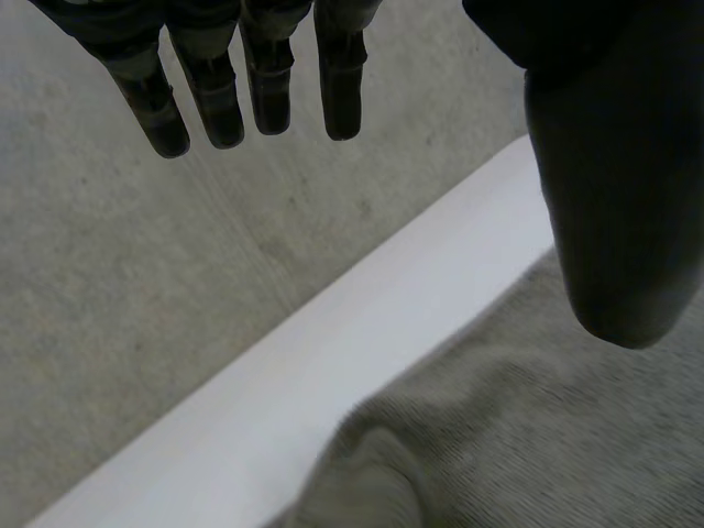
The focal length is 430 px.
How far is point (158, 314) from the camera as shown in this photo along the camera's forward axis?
0.595 meters

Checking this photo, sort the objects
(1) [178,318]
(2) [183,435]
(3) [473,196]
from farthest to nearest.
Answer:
(3) [473,196]
(1) [178,318]
(2) [183,435]

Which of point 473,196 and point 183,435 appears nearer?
point 183,435

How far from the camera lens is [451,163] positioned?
2.847 feet

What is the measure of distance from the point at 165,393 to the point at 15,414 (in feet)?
0.548

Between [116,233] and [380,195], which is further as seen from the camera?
[380,195]

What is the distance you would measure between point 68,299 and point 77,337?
0.049 m

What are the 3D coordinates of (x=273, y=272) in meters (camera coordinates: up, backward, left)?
(-0.007, -0.680, 0.125)

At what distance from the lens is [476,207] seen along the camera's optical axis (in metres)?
0.669

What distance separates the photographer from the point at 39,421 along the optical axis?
20.75 inches

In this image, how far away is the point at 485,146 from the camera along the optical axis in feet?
3.007

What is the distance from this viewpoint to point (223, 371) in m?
0.630

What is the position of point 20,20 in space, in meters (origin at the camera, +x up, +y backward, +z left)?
(0.300, -0.520, 0.403)

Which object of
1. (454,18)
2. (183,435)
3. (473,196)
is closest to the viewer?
(183,435)

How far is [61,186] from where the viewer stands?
1.769 feet

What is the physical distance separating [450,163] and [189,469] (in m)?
0.699

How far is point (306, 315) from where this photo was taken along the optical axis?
65.3 centimetres

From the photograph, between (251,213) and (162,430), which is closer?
(162,430)

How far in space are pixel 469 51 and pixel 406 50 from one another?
0.547 feet

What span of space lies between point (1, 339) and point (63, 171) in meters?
0.216

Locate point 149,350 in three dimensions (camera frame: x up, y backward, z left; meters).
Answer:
(-0.113, -0.589, 0.280)

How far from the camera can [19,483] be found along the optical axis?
0.518 m

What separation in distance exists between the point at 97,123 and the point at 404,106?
1.676 ft
